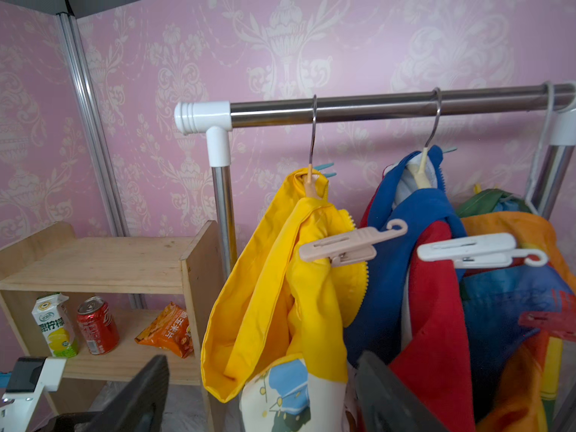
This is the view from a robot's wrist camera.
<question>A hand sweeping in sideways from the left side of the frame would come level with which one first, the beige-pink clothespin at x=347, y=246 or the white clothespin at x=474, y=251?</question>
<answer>the beige-pink clothespin</answer>
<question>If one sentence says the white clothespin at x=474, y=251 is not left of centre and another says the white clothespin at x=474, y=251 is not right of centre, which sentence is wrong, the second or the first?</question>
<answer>the second</answer>
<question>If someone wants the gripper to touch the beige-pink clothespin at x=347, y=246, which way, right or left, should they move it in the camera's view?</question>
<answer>right</answer>
